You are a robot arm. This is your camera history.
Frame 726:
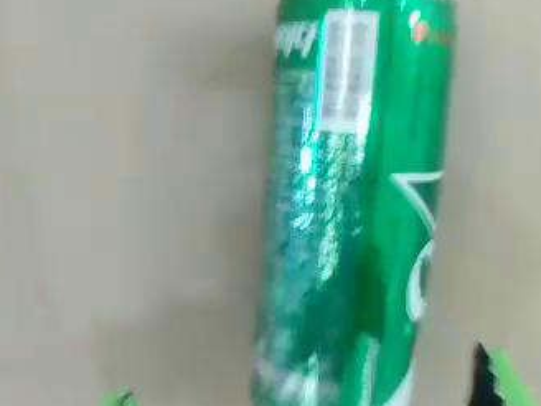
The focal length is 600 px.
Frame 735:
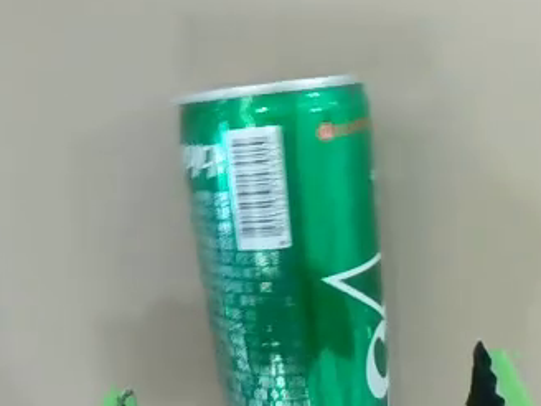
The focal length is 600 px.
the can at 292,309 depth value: 15.2 centimeters
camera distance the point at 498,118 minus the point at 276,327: 4.0 centimeters
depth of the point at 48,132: 19.0 centimeters
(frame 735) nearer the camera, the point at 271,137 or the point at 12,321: the point at 271,137
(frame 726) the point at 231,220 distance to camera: 20.4 centimeters
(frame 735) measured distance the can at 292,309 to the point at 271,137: 4.4 centimeters
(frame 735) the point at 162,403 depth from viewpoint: 20.9 centimeters
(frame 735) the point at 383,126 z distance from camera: 19.2 centimeters
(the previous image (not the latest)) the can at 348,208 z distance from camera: 15.4 centimeters
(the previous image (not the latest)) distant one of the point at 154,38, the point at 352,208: the point at 154,38
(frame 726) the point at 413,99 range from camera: 15.0 centimeters
